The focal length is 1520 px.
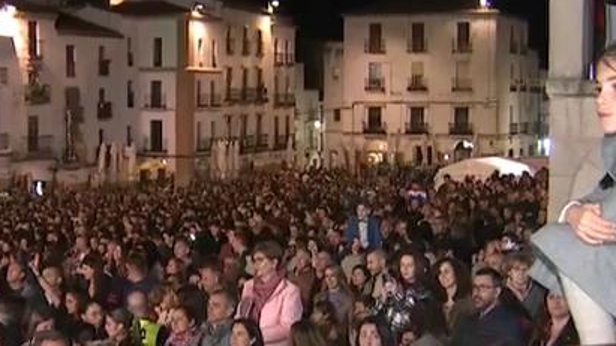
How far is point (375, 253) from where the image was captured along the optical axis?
11.7 meters

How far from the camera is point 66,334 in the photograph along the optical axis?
27.0ft

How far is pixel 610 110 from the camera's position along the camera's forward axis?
13.5 feet

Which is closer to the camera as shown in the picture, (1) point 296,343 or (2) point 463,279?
(1) point 296,343

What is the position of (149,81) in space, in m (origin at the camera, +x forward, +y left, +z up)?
(67.22, 7.07, 4.07)

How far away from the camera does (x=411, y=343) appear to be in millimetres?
8701

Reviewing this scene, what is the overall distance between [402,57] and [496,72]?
464cm

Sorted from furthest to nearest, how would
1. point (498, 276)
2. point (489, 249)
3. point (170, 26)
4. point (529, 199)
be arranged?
point (170, 26)
point (529, 199)
point (489, 249)
point (498, 276)

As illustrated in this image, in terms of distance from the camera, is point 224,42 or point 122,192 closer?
point 122,192

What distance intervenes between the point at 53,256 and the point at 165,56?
176 feet

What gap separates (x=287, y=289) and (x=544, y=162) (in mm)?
43871

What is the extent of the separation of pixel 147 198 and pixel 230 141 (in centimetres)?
3968

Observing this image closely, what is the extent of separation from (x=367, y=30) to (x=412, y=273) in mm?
66077

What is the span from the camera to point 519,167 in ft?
134

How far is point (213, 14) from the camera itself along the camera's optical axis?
6986 cm

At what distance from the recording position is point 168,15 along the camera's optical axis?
66844 mm

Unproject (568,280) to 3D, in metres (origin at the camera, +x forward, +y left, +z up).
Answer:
(4.01, -0.68, -0.28)

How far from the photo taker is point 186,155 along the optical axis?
6826 centimetres

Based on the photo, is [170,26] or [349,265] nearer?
[349,265]

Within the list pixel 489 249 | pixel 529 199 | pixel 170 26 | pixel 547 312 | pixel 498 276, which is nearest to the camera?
pixel 547 312

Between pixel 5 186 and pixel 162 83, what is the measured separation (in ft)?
40.7

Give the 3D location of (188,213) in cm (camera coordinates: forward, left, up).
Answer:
(2298, 182, -61)

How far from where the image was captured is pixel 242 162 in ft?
232
